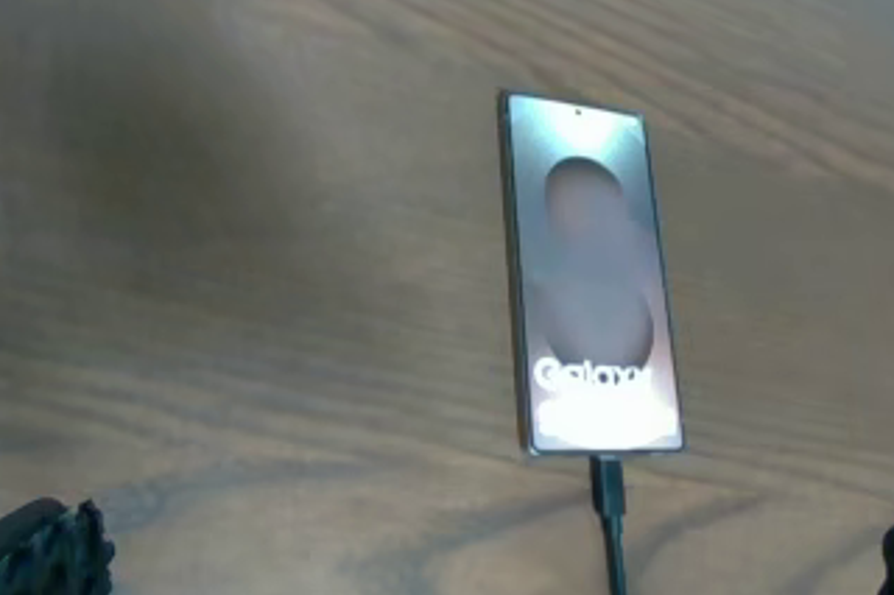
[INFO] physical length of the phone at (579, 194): 15.9 cm
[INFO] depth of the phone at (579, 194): 41.2 cm
